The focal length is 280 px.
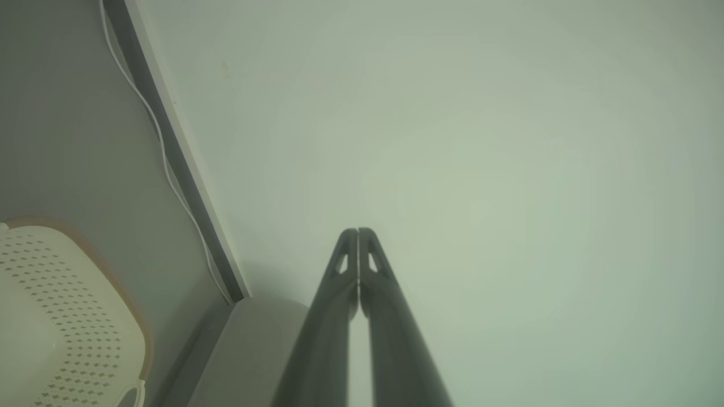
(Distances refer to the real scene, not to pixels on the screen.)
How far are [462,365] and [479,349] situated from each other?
11.6cm

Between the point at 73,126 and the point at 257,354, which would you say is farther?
the point at 257,354

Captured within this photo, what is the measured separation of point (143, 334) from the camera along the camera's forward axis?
1.340ft

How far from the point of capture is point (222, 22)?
1.762 ft

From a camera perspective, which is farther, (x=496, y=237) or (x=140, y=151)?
(x=496, y=237)

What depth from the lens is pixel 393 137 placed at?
2.106 ft

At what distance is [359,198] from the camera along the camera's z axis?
731mm

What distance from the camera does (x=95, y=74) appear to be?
1.643 feet

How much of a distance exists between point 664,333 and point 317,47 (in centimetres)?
135.2

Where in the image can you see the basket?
[56,316]

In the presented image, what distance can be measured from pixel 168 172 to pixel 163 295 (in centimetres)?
30.3

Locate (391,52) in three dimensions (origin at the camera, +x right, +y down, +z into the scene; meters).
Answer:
(0.052, -0.327, 0.553)

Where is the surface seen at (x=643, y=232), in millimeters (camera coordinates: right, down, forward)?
(747, 48, 712)

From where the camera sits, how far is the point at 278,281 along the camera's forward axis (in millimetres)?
907

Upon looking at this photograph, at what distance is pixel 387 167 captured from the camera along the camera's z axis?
0.682 metres

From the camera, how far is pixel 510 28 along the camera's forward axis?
519mm

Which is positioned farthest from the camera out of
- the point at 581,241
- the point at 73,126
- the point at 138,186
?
the point at 581,241

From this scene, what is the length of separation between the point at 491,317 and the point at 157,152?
108.2 centimetres
